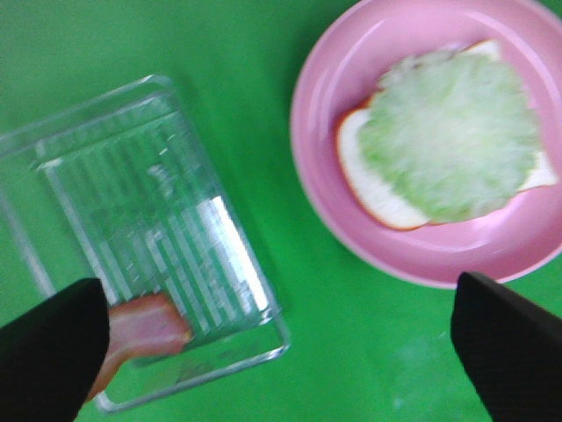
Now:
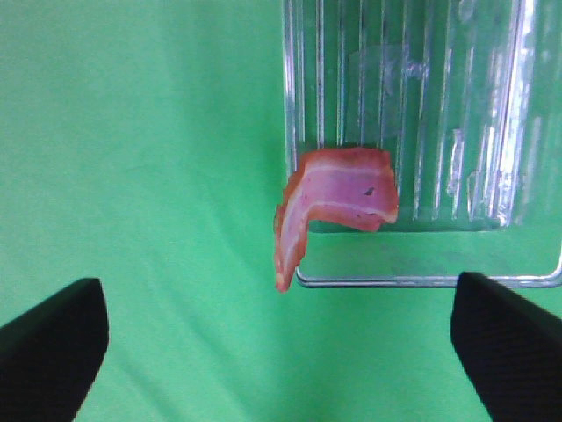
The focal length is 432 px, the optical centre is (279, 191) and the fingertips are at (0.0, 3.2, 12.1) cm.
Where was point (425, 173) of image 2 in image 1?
[197, 298]
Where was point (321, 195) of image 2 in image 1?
[128, 339]
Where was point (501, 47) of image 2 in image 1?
[203, 202]
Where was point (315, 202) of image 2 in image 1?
[125, 346]
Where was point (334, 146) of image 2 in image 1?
[123, 302]
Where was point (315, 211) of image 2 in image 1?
[128, 353]
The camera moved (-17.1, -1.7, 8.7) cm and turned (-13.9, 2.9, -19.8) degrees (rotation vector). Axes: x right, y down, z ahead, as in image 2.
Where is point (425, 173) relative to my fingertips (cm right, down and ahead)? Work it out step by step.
Same point in image 1: (197, 298)
Lens distortion: small
With the camera's turn undone = (197, 298) rotated by (13.9, -2.9, 19.8) degrees = (163, 157)
Parallax in x = 163 - 425 = -262 px
Pixels from centre = 163 - 279 = -116 px
Depth = (focal length * move right - pixels from centre * move ahead) / parallax = (432 * (-17.1) - (-116) * 8.7) / (-262) = (-7387.2 - (-1009.2)) / (-262) = -6378 / (-262) = 24.3 cm
Right of the camera = (x - centre x) * depth / focal length = (425 - 279) * 24.3 / 432 = 8.2 cm
Down from the camera = (y - centre y) * depth / focal length = (173 - 191) * 24.3 / 432 = -1.0 cm
Offset = (right, down, depth) - fingertips = (8.2, -1.0, 24.3) - (0.0, 3.2, 12.1) = (8.2, -4.2, 12.2) cm
Is that point where the fingertips would close? no
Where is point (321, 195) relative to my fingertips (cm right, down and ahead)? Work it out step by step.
Same point in image 1: (128, 339)
Lens distortion: small
With the camera's turn undone = (128, 339) rotated by (13.9, -2.9, 19.8) degrees = (86, 171)
Parallax in x = 86 - 321 = -235 px
Pixels from centre = 86 - 279 = -193 px
Depth = (focal length * move right - pixels from centre * move ahead) / parallax = (432 * (-17.1) - (-193) * 8.7) / (-235) = (-7387.2 - (-1679.1)) / (-235) = -5708.1 / (-235) = 24.3 cm
Right of the camera = (x - centre x) * depth / focal length = (321 - 279) * 24.3 / 432 = 2.4 cm
Down from the camera = (y - centre y) * depth / focal length = (195 - 191) * 24.3 / 432 = 0.2 cm
Offset = (right, down, depth) - fingertips = (2.4, 0.2, 24.3) - (0.0, 3.2, 12.1) = (2.4, -3.0, 12.2) cm
Is that point where the fingertips would close? no
